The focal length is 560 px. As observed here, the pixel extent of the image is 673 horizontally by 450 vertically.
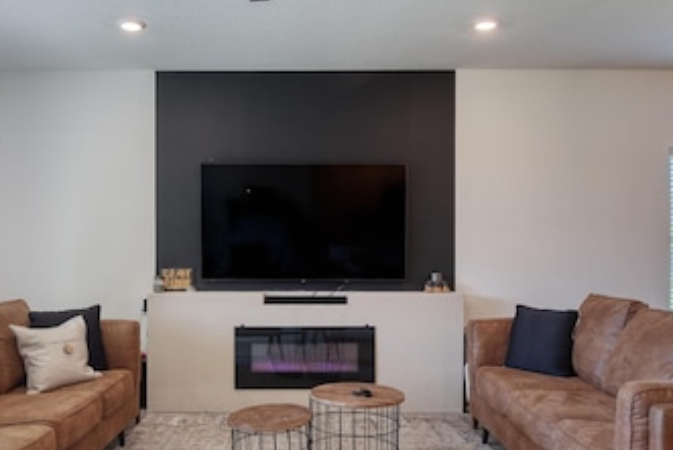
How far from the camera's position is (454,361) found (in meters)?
4.21

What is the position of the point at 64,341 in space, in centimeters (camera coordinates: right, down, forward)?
(-154, 66, 301)

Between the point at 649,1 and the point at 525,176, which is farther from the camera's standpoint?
the point at 525,176

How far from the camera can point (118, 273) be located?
4.37 metres

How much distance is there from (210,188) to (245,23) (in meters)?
1.31

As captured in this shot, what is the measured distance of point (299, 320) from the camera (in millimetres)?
4138

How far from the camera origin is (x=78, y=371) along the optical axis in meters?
2.98

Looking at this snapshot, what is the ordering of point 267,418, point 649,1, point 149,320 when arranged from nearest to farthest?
point 267,418 → point 649,1 → point 149,320

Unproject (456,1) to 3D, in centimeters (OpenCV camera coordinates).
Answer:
(66, -125, 332)

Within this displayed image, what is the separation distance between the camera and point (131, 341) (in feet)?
11.3

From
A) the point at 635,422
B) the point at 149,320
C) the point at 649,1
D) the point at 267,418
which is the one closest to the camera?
the point at 635,422

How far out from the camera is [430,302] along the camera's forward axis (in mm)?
4237

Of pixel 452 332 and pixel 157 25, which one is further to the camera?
pixel 452 332

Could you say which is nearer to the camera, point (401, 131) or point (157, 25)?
point (157, 25)

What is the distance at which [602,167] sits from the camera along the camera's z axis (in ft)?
15.2

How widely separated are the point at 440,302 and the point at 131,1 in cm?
288

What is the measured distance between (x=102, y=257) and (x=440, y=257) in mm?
2706

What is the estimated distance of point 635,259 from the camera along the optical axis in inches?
182

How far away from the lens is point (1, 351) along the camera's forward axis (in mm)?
2915

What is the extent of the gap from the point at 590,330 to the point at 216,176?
2818 millimetres

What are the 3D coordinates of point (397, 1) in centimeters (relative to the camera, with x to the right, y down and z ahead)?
(33, -126, 331)

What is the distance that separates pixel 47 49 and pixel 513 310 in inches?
157

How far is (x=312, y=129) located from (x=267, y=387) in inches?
80.3
